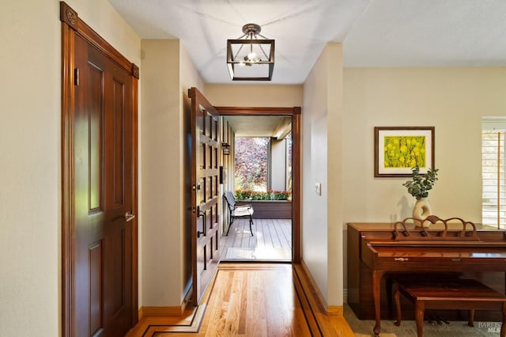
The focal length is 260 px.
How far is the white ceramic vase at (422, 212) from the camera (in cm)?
251.4
